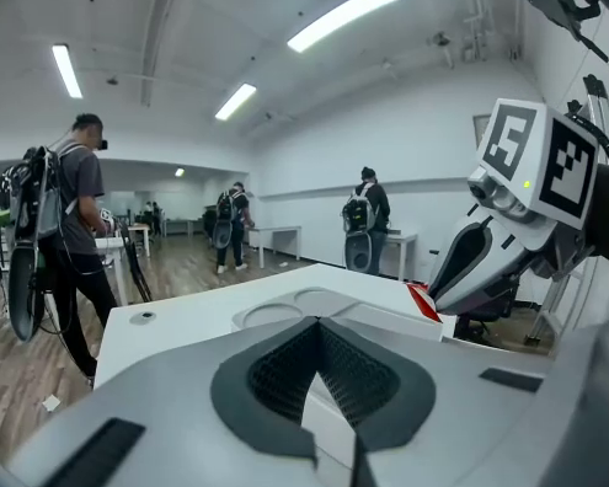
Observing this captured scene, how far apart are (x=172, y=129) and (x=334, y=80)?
3.286 m

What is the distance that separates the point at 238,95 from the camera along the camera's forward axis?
7.172 ft

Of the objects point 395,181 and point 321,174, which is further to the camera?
point 321,174

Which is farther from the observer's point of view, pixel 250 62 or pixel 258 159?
pixel 258 159

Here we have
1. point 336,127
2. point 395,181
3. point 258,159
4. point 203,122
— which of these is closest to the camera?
point 395,181

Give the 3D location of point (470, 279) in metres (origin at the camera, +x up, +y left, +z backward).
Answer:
(-0.033, -0.135, -0.119)

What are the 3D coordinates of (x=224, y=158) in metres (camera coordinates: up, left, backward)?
(1.974, 1.903, -3.916)

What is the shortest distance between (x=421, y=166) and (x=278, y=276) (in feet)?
7.517

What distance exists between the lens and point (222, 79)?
7.640 ft

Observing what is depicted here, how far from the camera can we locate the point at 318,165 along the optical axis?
10.255 feet

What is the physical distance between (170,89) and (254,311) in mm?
4258

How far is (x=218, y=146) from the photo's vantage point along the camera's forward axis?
12.308 ft

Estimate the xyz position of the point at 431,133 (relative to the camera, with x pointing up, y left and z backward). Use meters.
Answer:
(1.356, -1.577, -1.778)

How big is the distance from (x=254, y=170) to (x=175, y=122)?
2173mm

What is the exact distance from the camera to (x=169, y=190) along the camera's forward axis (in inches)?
193.10

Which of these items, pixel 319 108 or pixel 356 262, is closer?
pixel 356 262

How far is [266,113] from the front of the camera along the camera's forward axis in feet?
10.043

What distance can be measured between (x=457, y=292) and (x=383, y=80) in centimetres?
324.0

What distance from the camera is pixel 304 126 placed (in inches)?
125.79

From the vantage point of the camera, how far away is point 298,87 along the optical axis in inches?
101.07

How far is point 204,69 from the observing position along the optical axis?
2.044 m

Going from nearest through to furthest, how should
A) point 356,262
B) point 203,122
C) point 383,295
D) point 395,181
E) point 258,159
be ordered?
point 383,295 → point 356,262 → point 395,181 → point 203,122 → point 258,159

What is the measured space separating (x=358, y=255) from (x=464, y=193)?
1.523 m
